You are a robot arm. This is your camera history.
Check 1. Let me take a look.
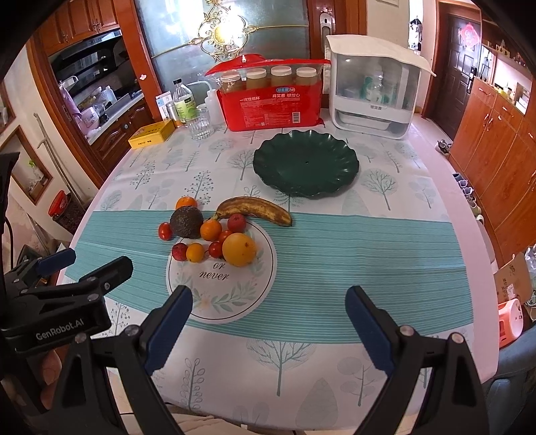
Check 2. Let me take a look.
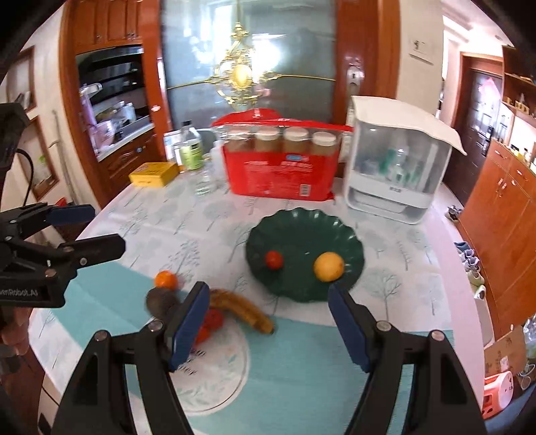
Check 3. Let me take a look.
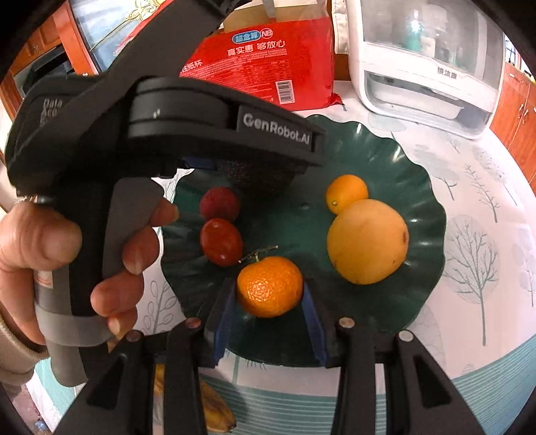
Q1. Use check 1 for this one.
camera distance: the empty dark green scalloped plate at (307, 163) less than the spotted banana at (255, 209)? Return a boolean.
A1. False

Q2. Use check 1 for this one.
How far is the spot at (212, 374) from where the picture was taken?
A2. 239 mm or so.

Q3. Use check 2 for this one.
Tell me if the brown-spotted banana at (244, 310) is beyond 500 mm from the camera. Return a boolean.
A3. False

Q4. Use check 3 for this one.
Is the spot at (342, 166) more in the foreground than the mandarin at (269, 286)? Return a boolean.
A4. False

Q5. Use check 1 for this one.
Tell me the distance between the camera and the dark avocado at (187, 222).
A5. About 340 mm from the camera.

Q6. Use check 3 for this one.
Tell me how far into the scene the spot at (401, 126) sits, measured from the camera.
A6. It's roughly 221 mm from the lens.

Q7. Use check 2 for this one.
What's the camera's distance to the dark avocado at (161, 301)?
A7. I'd estimate 282 mm.

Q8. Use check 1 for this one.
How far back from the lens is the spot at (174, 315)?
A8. Somewhere near 91 mm.

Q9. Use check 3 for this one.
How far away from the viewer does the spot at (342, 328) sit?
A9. Roughly 71 mm.

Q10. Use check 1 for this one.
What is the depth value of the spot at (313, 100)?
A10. It's 486 mm away.

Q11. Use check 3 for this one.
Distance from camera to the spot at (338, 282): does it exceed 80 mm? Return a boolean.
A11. True

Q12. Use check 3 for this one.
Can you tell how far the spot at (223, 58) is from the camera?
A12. Roughly 189 mm from the viewpoint.

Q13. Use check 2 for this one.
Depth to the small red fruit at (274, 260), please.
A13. Somewhere near 375 mm.

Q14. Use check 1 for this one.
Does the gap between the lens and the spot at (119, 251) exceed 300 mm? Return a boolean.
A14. True

